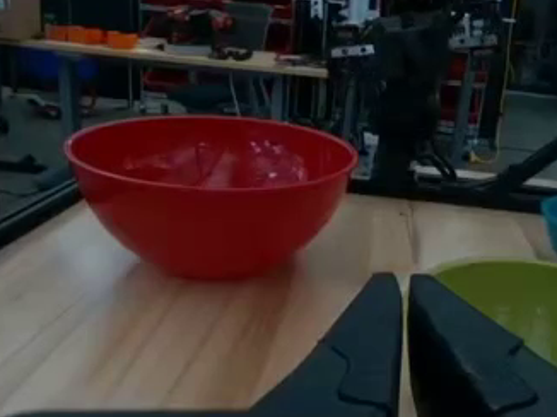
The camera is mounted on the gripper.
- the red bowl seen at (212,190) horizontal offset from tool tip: 12.1 cm left
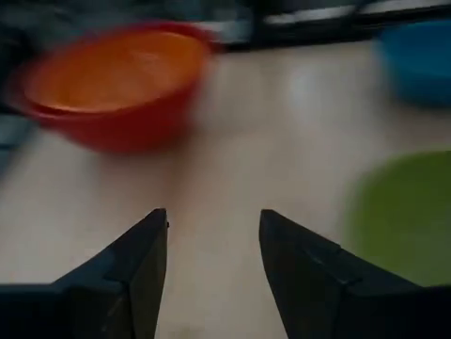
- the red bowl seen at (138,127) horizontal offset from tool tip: 7.1 cm left
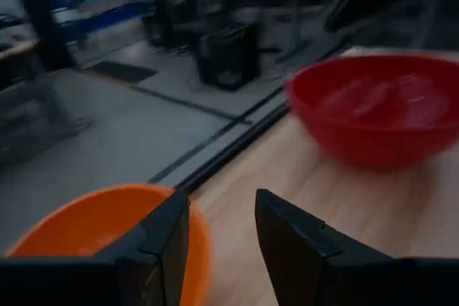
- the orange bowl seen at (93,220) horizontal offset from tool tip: 14.6 cm left
